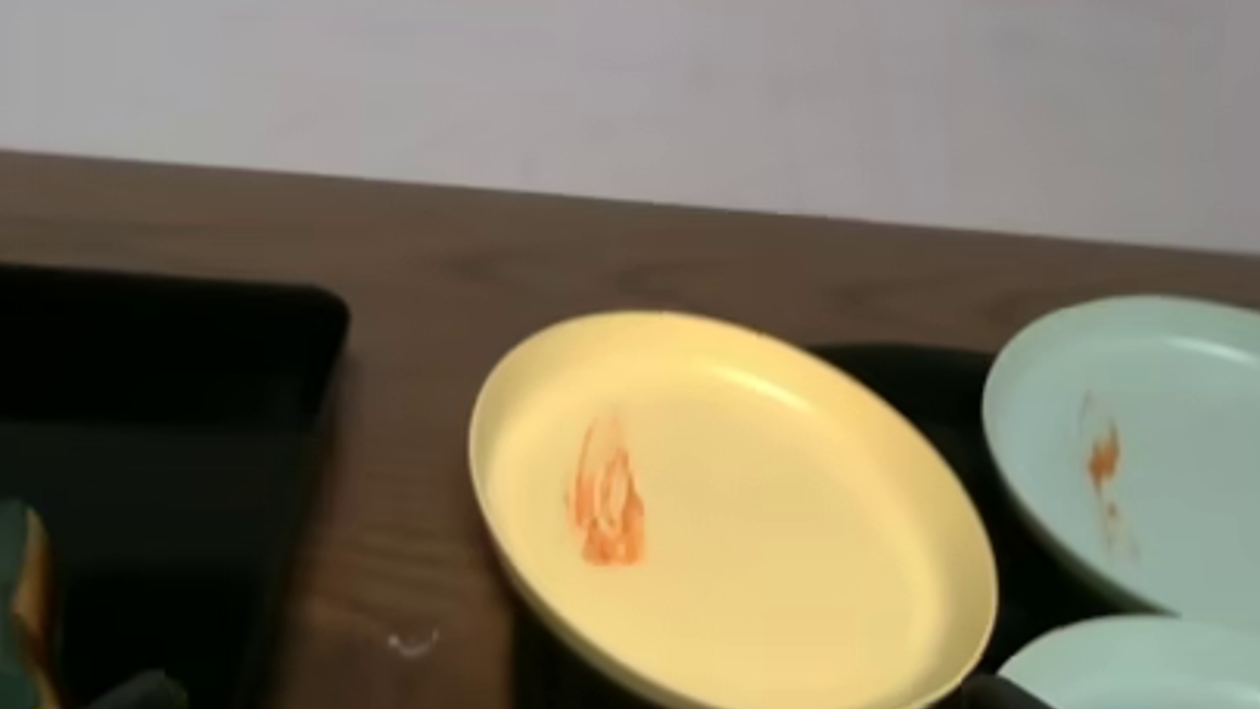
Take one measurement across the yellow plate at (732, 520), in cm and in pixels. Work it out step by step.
True size ≈ 18.2 cm
Opposite edges: (479, 402), (977, 651)
Size in pixels = √((977 − 479)² + (651 − 402)²) = 557 px
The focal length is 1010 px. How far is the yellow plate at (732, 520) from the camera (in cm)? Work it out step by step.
Depth = focal length × true size / size in pixels = 1010 × 18.2 / 557 = 33.0 cm
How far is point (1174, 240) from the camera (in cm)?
64.4
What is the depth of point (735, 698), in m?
0.301
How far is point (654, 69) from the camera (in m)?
0.581
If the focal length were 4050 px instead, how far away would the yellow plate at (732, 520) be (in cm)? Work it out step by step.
Depth = focal length × true size / size in pixels = 4050 × 18.2 / 557 = 132.3 cm
